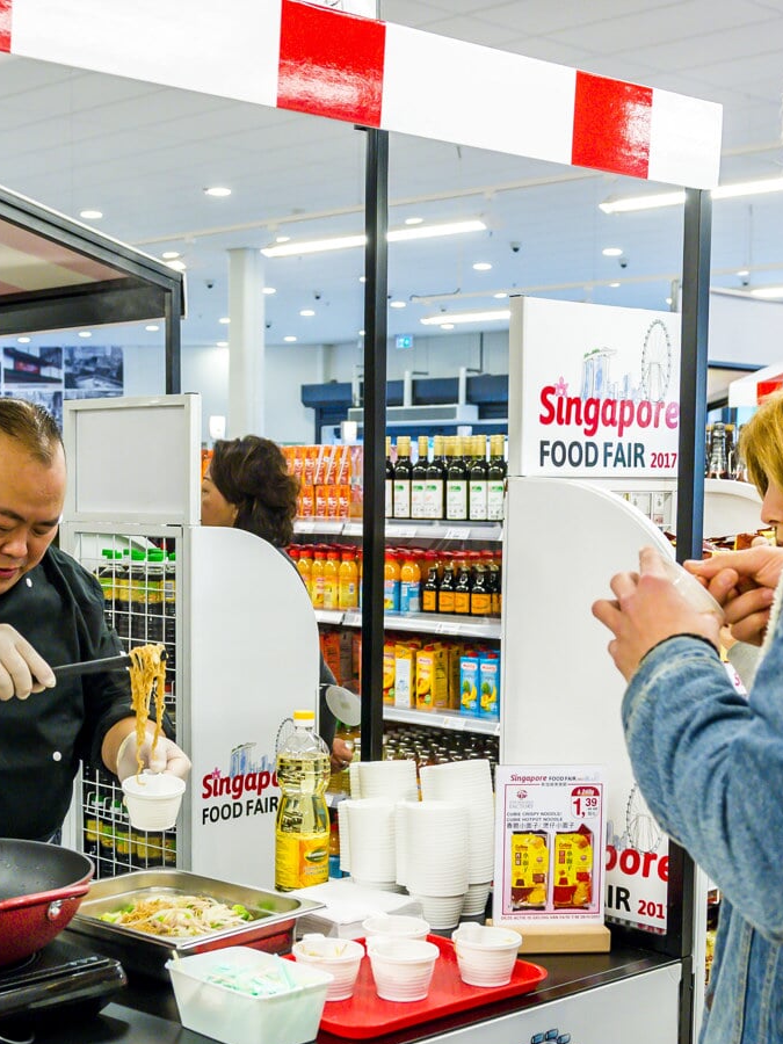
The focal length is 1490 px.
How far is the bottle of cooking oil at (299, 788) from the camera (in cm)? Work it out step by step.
Endpoints: (302, 710), (300, 889)
Physical span ≈ 34.3 cm
Apparent span = √((302 - 300)² + (889 - 710)²) = 179 px
Depth = focal length × physical span / apparent span = 1490 × 34.3 / 179 = 285.5 cm
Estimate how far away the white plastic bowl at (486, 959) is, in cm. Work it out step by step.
Endpoints: (451, 939), (522, 939)
Physical span ≈ 10.7 cm
Apparent span = 522 - 451 = 71 px
Depth = focal length × physical span / apparent span = 1490 × 10.7 / 71 = 224.5 cm
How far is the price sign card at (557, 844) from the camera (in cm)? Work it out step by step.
Endpoints: (550, 765), (550, 920)
Physical span ≈ 26.7 cm
Apparent span = 920 - 765 = 155 px
Depth = focal length × physical span / apparent span = 1490 × 26.7 / 155 = 256.7 cm
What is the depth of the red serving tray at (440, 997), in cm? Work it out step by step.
Endpoints: (322, 1031), (541, 967)
Physical span ≈ 33.6 cm
Apparent span = √((541 - 322)² + (1031 - 967)²) = 228 px
Depth = focal length × physical span / apparent span = 1490 × 33.6 / 228 = 219.6 cm
